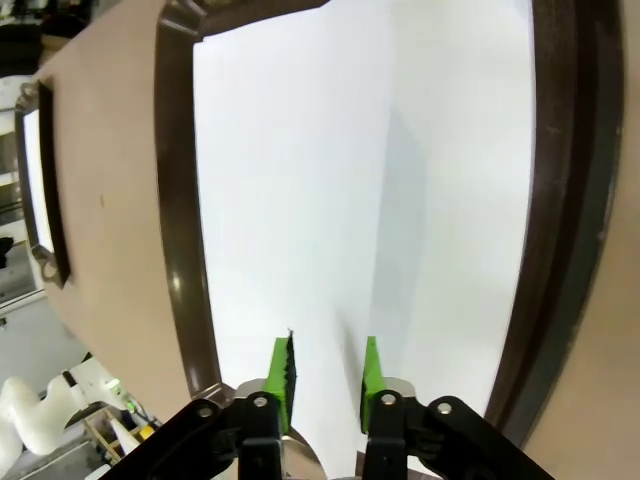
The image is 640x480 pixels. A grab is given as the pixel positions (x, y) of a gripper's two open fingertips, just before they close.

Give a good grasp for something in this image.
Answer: [[574, 247], [620, 256]]

